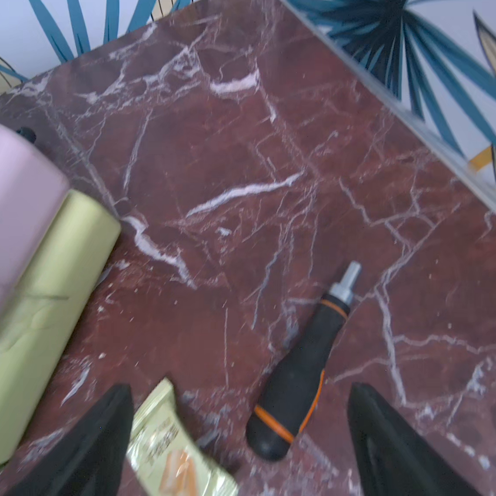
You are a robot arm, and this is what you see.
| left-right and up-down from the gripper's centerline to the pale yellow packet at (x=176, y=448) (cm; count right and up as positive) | (-4.6, -13.9) |
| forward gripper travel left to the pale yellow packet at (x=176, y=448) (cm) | 6.1 |
